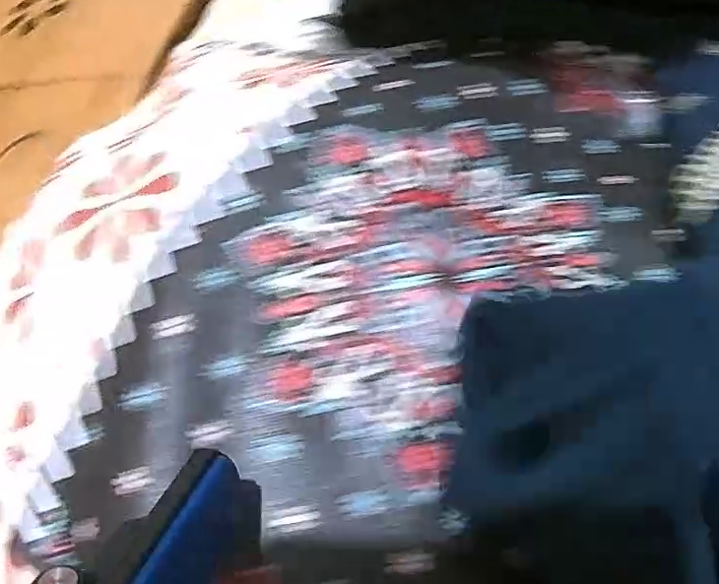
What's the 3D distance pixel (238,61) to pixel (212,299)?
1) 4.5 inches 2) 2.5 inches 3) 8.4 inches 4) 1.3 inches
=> 1
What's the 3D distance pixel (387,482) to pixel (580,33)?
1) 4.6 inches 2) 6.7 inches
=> 2
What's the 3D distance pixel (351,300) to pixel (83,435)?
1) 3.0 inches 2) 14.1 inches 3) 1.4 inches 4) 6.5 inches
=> 1
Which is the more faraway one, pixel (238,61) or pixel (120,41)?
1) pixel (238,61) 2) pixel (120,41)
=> 2
